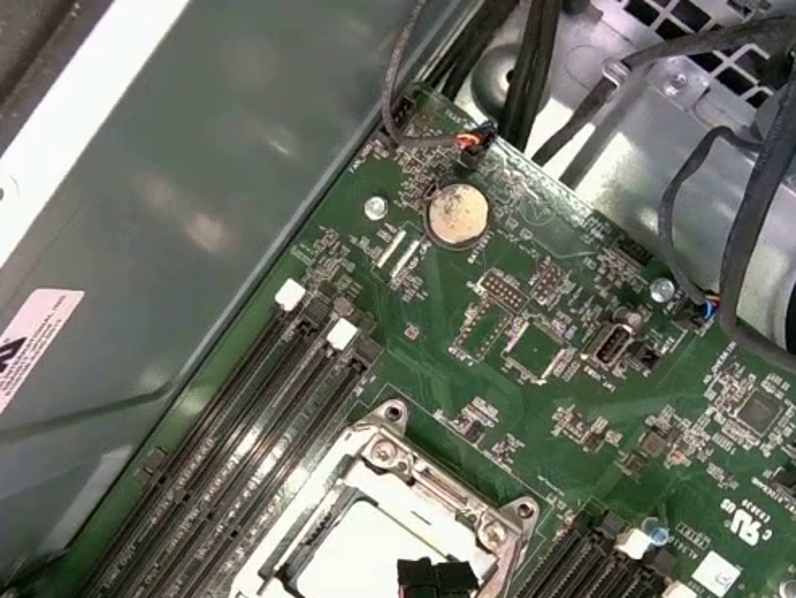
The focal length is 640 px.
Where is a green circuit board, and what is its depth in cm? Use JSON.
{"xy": [675, 430], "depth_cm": 21.6}
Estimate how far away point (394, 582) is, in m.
0.213
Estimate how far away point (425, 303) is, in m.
0.218
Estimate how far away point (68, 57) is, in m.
0.069
